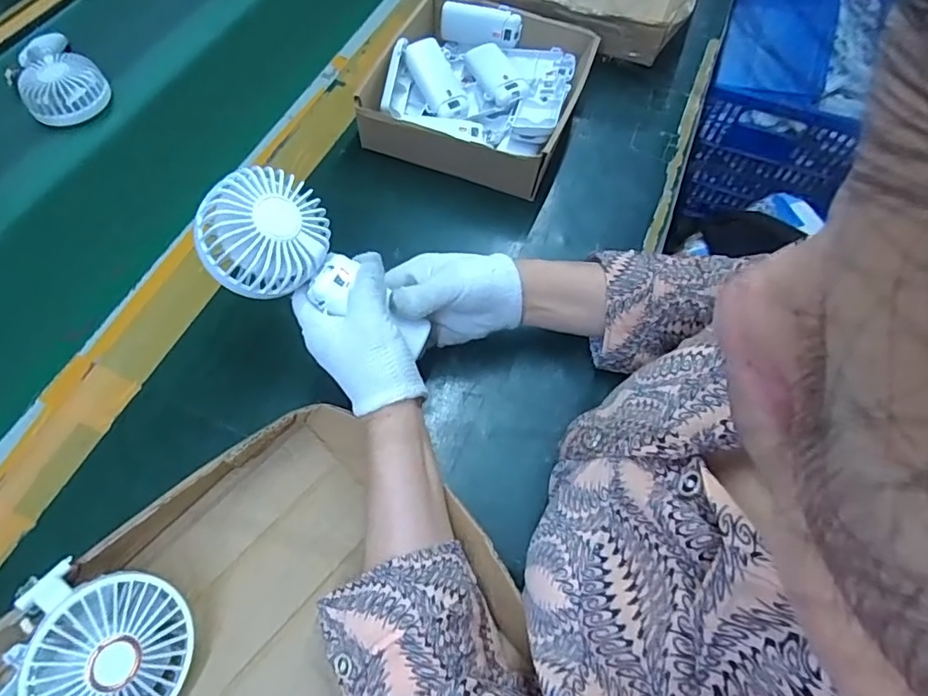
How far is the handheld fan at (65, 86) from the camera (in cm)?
63.9
